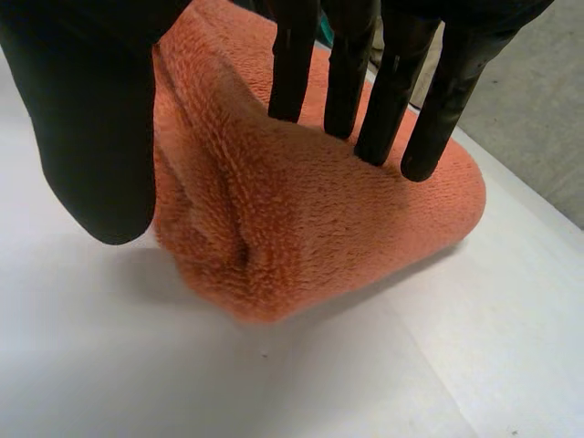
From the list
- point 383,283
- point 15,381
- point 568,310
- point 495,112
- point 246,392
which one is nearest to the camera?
point 15,381

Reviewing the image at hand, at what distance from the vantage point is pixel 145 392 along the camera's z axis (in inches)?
4.04

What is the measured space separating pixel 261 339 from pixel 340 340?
0.115 feet

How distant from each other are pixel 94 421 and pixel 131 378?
1.4cm

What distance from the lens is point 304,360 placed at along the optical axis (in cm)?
13.2

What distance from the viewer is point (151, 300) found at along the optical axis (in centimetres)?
12.3

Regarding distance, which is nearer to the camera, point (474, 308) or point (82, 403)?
point (82, 403)

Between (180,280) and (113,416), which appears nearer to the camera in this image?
(113,416)

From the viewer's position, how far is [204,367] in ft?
0.376

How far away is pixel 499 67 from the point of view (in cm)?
65.7

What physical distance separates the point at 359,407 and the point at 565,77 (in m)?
0.684

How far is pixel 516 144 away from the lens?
63.1 centimetres

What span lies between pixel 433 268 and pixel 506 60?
0.613m

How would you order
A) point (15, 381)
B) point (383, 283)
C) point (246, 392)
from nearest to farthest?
point (15, 381) < point (246, 392) < point (383, 283)

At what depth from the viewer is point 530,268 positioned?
29.7 cm

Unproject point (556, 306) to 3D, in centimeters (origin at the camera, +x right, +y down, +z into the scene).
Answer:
(20.0, 6.8, 26.7)

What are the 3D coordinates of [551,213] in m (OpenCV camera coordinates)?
(0.387, -0.004, 0.524)

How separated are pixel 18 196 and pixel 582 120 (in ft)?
2.351

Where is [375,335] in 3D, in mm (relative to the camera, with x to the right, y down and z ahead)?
(38, 52, 157)

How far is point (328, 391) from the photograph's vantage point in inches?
4.98

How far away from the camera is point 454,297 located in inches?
8.20

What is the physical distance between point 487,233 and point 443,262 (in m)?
0.108
